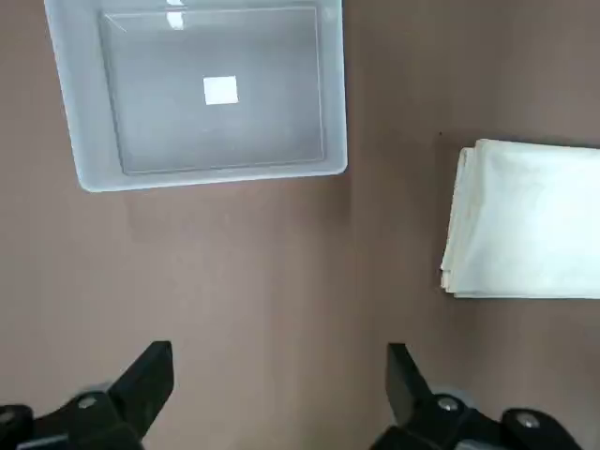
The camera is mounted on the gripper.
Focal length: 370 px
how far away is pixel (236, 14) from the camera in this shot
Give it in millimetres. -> 496 millimetres
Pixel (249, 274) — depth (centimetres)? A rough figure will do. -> 57 centimetres
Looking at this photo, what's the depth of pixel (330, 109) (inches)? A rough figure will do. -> 19 inches
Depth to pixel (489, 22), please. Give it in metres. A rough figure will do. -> 0.52 metres
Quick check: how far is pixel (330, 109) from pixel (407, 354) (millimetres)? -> 424 millimetres
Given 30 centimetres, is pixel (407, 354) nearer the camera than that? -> Yes
